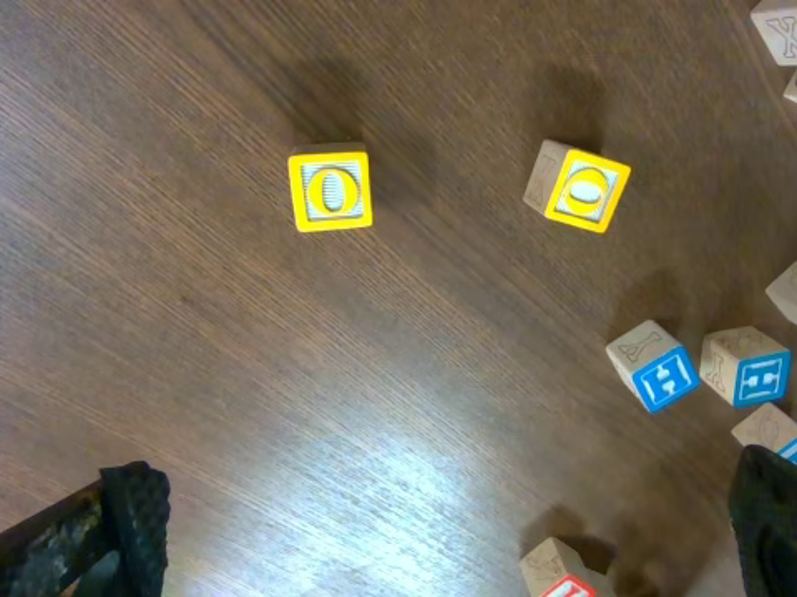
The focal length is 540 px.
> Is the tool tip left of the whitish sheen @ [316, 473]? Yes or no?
no
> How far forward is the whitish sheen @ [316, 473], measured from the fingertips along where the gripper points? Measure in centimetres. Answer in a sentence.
Depth-wise, along the approach, the whitish sheen @ [316, 473] lies in front of the fingers by 15.7 centimetres.
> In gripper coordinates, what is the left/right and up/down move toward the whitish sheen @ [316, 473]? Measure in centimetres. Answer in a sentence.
It's 6.5 centimetres to the left and 14.8 centimetres down in the gripper's frame.
